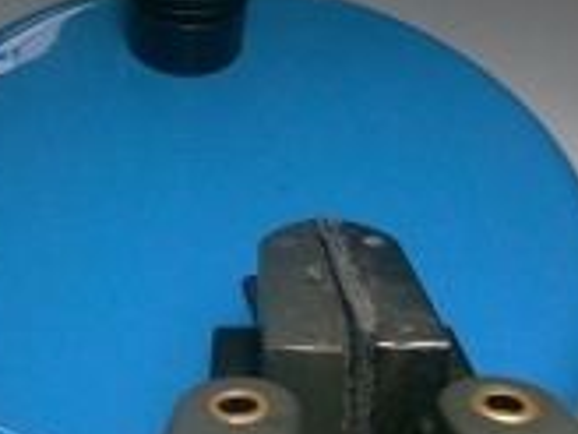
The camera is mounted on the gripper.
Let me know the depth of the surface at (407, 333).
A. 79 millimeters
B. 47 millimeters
A
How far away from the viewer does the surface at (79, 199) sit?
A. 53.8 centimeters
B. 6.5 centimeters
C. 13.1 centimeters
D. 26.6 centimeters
C
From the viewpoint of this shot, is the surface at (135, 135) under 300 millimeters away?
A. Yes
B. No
A
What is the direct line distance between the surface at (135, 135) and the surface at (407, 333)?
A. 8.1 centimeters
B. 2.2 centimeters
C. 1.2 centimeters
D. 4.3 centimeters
A
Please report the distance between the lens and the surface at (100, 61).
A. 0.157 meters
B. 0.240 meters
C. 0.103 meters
A
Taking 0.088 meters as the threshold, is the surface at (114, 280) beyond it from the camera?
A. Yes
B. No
A
